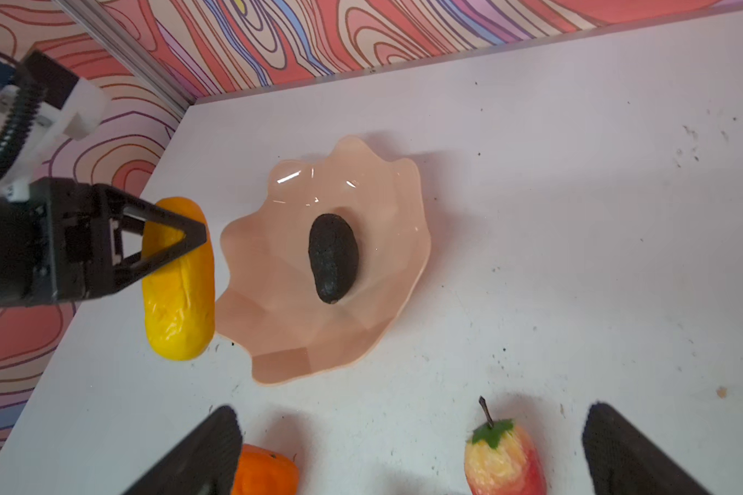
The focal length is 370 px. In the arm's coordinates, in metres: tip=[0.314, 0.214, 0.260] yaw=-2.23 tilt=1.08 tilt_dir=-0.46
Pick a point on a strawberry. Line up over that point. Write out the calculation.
Strawberry: pixel (502, 464)
Where the gripper would land: (506, 451)
Offset right in the image ~ -0.004 m
Offset up in the image ~ -0.007 m
Image right, in the arm's axes = (cos(yaw), sin(yaw)) = (cos(-2.23), sin(-2.23)) = (-0.612, -0.790)
Image up, in the arm's axes = (-sin(yaw), cos(yaw)) = (0.790, -0.612)
Move = offset right * image right + offset up * image up = -0.004 * (-0.612, -0.790) + (-0.007) * (0.790, -0.612) = (-0.003, 0.007) m
Goal = tip + move = (0.314, 0.214) + (-0.003, 0.007) = (0.311, 0.221) m
Distance to move = sqrt((-0.003)**2 + 0.007**2) = 0.008 m
Lined up already (within 0.02 m)? 0.008 < 0.02, so yes
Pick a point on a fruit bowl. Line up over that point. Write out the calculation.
Fruit bowl: pixel (301, 335)
Where the gripper would land: (506, 451)
Offset right in the image ~ -0.198 m
Offset up in the image ~ 0.101 m
Image right, in the arm's axes = (cos(yaw), sin(yaw)) = (cos(-2.23), sin(-2.23)) = (-0.612, -0.790)
Image up, in the arm's axes = (-sin(yaw), cos(yaw)) = (0.790, -0.612)
Move = offset right * image right + offset up * image up = -0.198 * (-0.612, -0.790) + 0.101 * (0.790, -0.612) = (0.201, 0.095) m
Goal = tip + move = (0.314, 0.214) + (0.201, 0.095) = (0.515, 0.309) m
Distance to move = sqrt(0.201**2 + 0.095**2) = 0.222 m
Lined up already (within 0.02 m)? 0.222 >= 0.02, so no
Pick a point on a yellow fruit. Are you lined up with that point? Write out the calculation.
Yellow fruit: pixel (181, 286)
Where the gripper would land: (506, 451)
Offset right in the image ~ -0.223 m
Offset up in the image ~ 0.105 m
Image right, in the arm's axes = (cos(yaw), sin(yaw)) = (cos(-2.23), sin(-2.23)) = (-0.612, -0.790)
Image up, in the arm's axes = (-sin(yaw), cos(yaw)) = (0.790, -0.612)
Move = offset right * image right + offset up * image up = -0.223 * (-0.612, -0.790) + 0.105 * (0.790, -0.612) = (0.219, 0.112) m
Goal = tip + move = (0.314, 0.214) + (0.219, 0.112) = (0.533, 0.326) m
Distance to move = sqrt(0.219**2 + 0.112**2) = 0.246 m
Lined up (within 0.02 m)? 0.246 >= 0.02, so no
